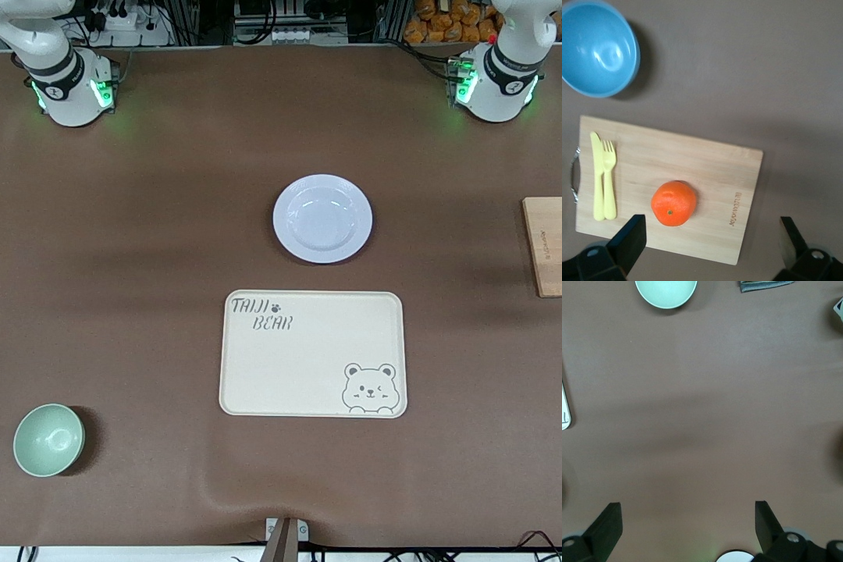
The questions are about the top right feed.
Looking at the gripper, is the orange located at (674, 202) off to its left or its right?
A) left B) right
A)

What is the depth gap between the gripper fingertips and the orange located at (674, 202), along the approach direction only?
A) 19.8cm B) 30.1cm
A)

